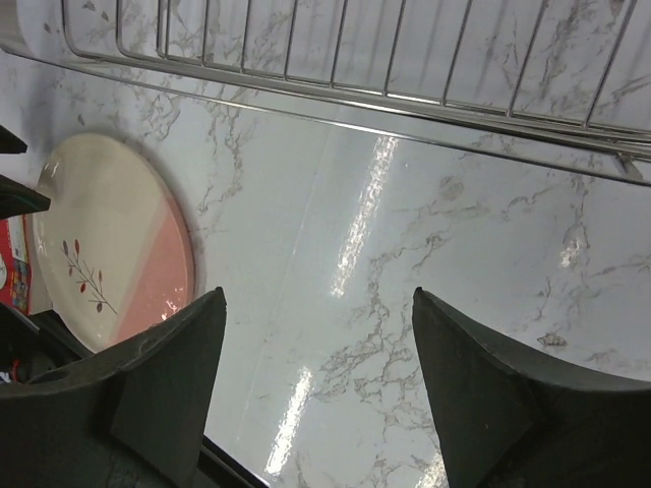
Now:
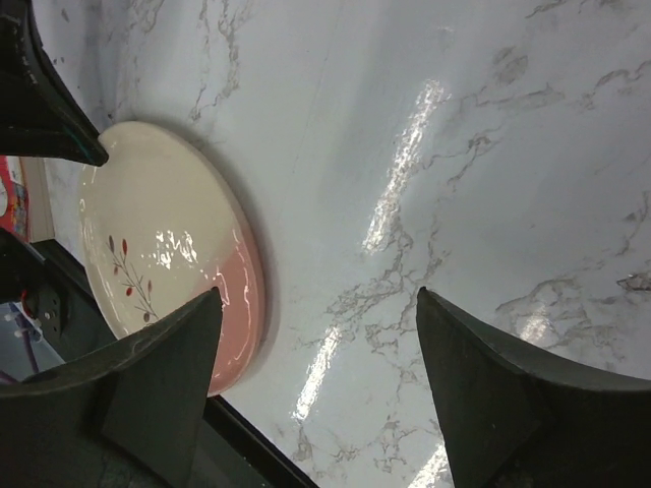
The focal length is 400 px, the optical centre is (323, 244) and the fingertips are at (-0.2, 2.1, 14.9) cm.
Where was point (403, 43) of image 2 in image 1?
[375, 166]
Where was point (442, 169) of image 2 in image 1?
[408, 258]
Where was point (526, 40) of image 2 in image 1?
[460, 172]
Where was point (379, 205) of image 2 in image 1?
[362, 285]
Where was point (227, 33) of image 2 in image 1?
[232, 147]
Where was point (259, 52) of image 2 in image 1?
[260, 164]
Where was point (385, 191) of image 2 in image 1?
[365, 274]
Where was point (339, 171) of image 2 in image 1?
[328, 256]
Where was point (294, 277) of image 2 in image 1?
[290, 342]
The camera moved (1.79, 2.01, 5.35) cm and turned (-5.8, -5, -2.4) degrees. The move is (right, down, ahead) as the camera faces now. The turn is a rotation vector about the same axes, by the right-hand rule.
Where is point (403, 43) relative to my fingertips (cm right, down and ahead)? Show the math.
In image 1: (375, 166)
Lens distortion: small
Corrected for the turn = (375, 166) rotated by (5.8, 5, 2.4) degrees = (417, 124)
Parallax in y = 124 − 43 = 81 px
Pixels from centre = 124 − 244 = -120 px
Depth = (focal length × move down − pixels from centre × move ahead) / parallax = (400 × 2.01 − (-120) × 5.35) / 81 = (804 − (-642)) / 81 = 1446 / 81 = 17.9 cm
Right of the camera = (x − centre x) × depth / focal length = (403 − 323) × 17.9 / 400 = 3.6 cm
Down from the camera = (y − centre y) × depth / focal length = (43 − 244) × 17.9 / 400 = -9.0 cm
From the fingertips = (right, down, depth) − fingertips = (3.6, -9.0, 17.9) − (-0.2, 2.1, 14.9) = (3.8, -11.1, 3.0) cm
Would the fingertips close on that exact spot? no
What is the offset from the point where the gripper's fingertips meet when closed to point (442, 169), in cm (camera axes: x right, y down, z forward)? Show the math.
In image 1: (408, 258)
Lens distortion: small
Corrected for the turn = (408, 258) rotated by (5.8, 5, 2.4) degrees = (446, 222)
Parallax in y = 222 − 169 = 53 px
Pixels from centre = 222 − 244 = -22 px
Depth = (focal length × move down − pixels from centre × move ahead) / parallax = (400 × 2.01 − (-22) × 5.35) / 53 = (804 − (-117.7)) / 53 = 921.7 / 53 = 17.4 cm
Right of the camera = (x − centre x) × depth / focal length = (442 − 323) × 17.4 / 400 = 5.2 cm
Down from the camera = (y − centre y) × depth / focal length = (169 − 244) × 17.4 / 400 = -3.3 cm
From the fingertips = (right, down, depth) − fingertips = (5.2, -3.3, 17.4) − (-0.2, 2.1, 14.9) = (5.4, -5.4, 2.5) cm
Would the fingertips close on that exact spot? no
